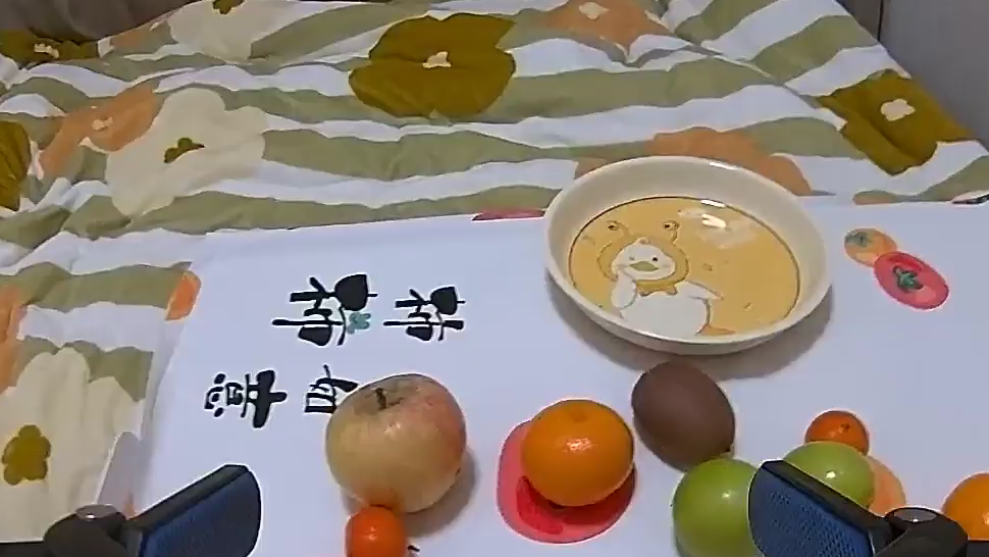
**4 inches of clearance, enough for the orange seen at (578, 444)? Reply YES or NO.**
YES

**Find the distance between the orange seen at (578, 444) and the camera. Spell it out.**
fifteen inches

